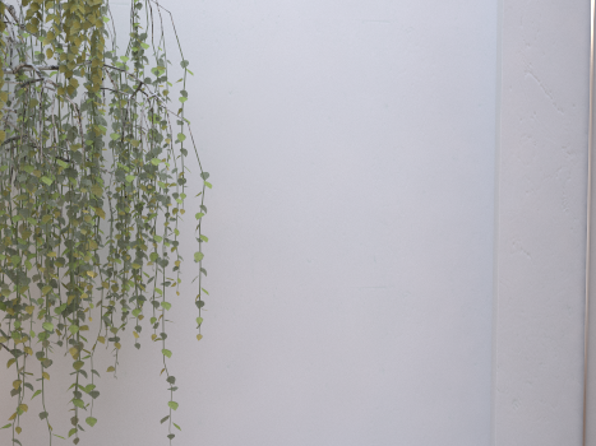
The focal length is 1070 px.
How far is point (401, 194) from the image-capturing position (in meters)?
3.70

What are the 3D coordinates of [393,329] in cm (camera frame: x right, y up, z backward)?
(30, -35, -367)

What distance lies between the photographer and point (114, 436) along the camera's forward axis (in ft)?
12.2

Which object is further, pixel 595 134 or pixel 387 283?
pixel 387 283

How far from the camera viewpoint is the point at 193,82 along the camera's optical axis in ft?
12.4

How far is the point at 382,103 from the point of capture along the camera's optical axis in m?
3.73

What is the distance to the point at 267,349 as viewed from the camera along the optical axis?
3695 mm

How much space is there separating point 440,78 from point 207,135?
761 mm

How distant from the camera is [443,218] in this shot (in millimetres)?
3684

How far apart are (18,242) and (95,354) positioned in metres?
0.63

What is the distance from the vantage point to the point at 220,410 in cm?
369

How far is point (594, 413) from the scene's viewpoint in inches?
128

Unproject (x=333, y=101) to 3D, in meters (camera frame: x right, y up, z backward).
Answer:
(0.11, 0.40, -3.74)

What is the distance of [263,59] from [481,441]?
1447 millimetres

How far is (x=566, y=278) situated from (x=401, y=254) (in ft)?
1.85

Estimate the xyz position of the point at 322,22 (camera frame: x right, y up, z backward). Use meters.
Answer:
(0.07, 0.65, -3.76)

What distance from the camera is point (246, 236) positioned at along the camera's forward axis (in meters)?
3.73

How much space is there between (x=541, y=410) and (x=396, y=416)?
50 cm

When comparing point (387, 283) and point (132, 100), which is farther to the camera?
point (387, 283)

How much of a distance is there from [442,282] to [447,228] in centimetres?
18
